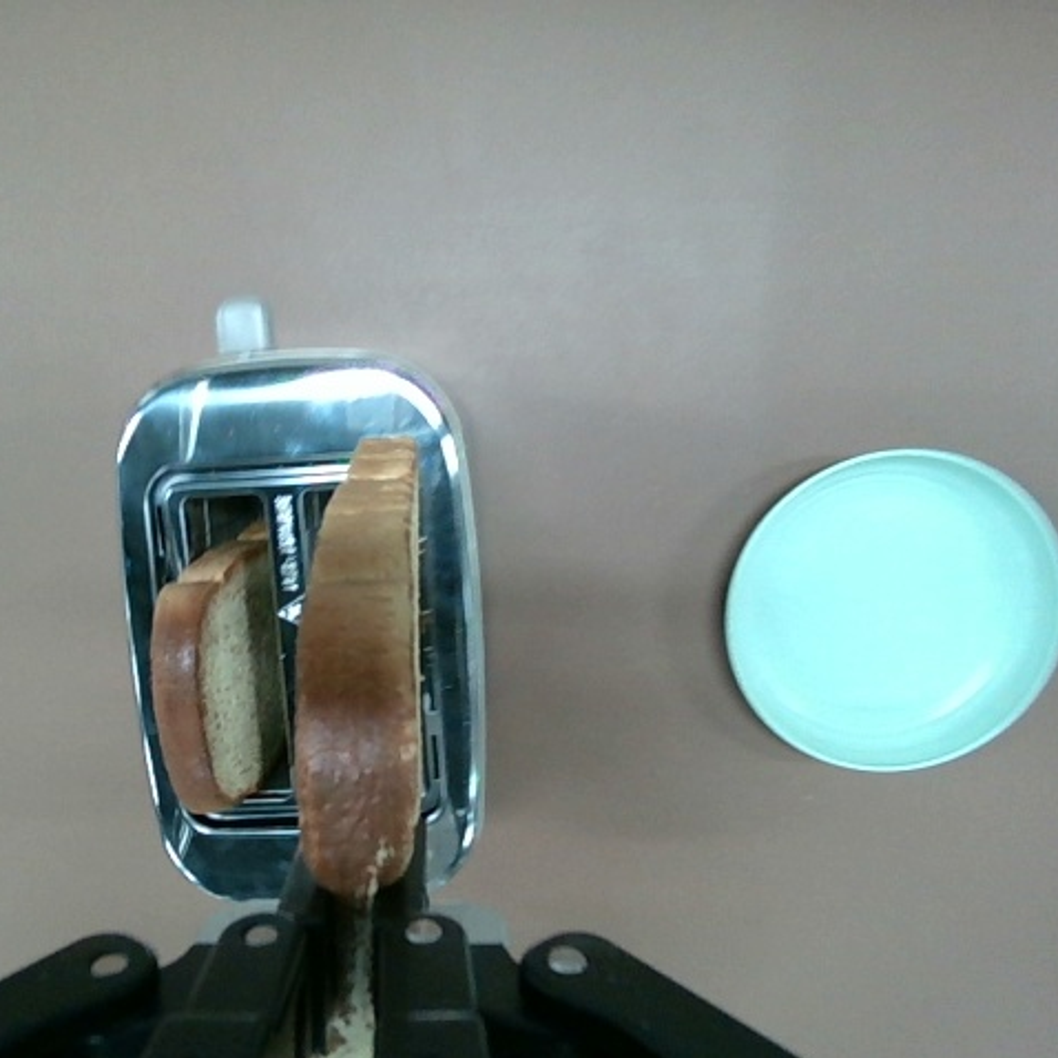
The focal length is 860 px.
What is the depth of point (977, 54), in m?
0.475
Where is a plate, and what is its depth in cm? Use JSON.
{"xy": [899, 603], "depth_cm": 52.3}
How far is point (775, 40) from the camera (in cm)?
48.1
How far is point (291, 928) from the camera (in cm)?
11.9
